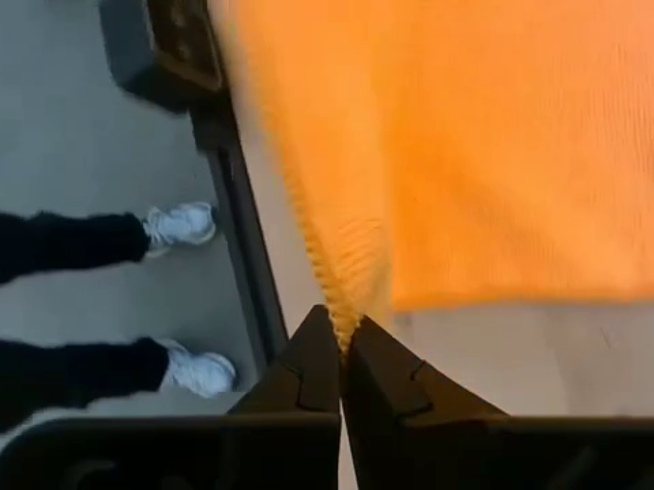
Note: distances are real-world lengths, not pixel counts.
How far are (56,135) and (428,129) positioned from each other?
161.1cm

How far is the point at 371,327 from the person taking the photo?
9.3cm

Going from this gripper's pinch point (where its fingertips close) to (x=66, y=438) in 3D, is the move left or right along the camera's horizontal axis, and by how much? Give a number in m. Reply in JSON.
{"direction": "left", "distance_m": 0.025}

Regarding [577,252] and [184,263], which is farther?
[184,263]

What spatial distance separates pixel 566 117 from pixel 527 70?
0.078ft

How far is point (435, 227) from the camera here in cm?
18.3

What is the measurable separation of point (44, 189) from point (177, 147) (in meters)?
0.57

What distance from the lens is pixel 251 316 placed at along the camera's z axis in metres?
0.22

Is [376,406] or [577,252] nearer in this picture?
[376,406]

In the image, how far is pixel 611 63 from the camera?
0.542 feet

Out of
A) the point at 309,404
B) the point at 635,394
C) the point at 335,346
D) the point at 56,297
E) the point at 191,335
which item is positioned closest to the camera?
the point at 309,404

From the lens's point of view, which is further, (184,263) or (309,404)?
(184,263)

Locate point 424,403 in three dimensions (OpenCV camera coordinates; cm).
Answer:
(1.4, 2.2, 6.3)

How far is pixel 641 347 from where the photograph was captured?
0.16m

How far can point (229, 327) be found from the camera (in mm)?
1111

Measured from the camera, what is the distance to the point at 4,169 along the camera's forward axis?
1531 millimetres

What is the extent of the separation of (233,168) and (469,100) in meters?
0.11

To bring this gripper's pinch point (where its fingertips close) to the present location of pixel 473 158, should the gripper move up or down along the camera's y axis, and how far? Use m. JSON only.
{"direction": "up", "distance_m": 0.053}

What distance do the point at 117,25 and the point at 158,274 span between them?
1105 mm

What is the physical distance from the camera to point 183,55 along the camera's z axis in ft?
0.64

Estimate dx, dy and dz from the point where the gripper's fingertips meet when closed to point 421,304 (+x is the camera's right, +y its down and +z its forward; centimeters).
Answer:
(3.4, 0.5, 7.5)

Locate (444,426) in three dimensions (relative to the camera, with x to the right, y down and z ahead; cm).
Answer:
(1.3, 2.0, 5.0)

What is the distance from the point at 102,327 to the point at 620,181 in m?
1.37

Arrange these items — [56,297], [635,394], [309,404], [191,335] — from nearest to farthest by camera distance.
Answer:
1. [309,404]
2. [635,394]
3. [191,335]
4. [56,297]

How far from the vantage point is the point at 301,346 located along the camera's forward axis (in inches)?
3.22

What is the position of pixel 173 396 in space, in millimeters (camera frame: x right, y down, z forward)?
(-392, 388, 1106)

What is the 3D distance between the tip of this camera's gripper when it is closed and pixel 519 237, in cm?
9.7
